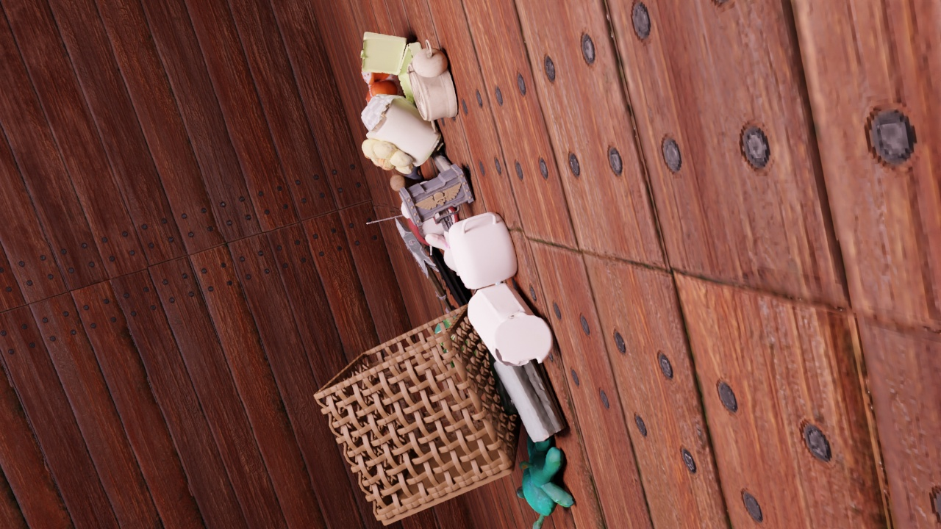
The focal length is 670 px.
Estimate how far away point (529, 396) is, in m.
0.907
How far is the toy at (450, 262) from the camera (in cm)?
116.1
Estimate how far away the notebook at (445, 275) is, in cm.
133.5
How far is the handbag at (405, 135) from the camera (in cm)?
113.8
